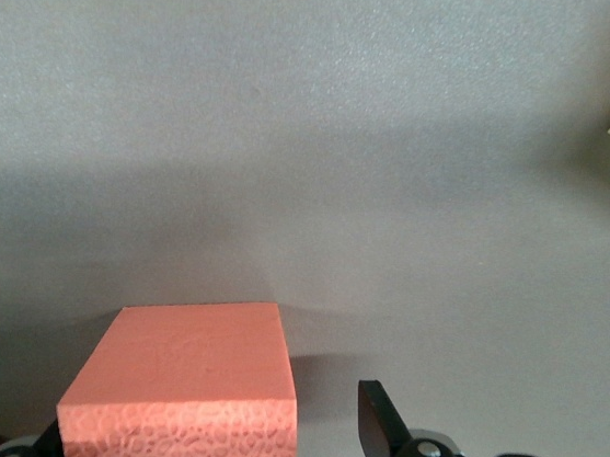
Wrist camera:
Find the left/right offset of the orange block at (184, 410) relative to the tips of the gripper. Use centimetres.
Left by 0.9cm.
